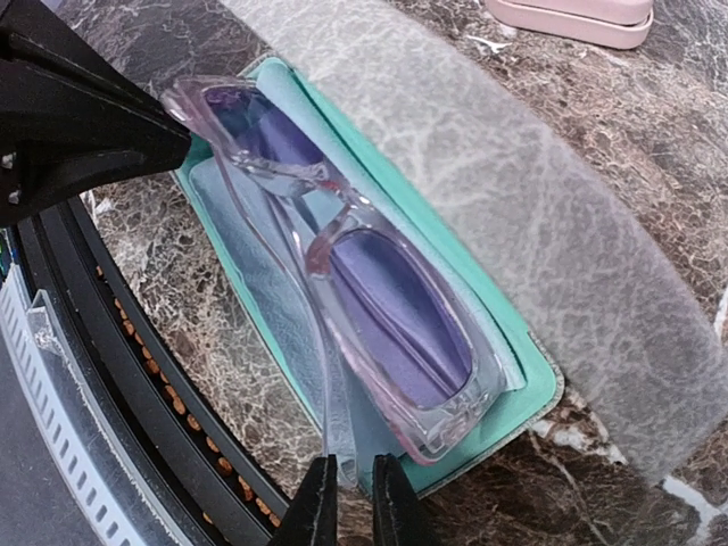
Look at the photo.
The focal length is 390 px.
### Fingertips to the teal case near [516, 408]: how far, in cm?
5 cm

